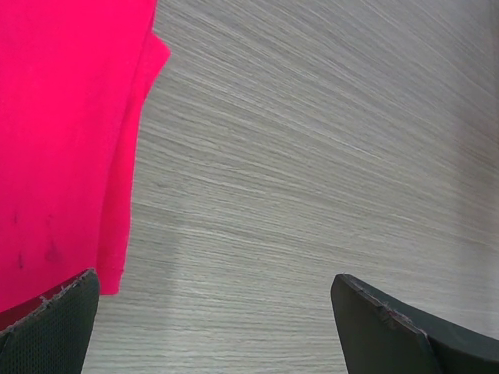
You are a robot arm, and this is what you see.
- whats the distance gripper tips -> the pink cloth at (29, 82)
[A] 140 millimeters
[B] 221 millimeters
- A
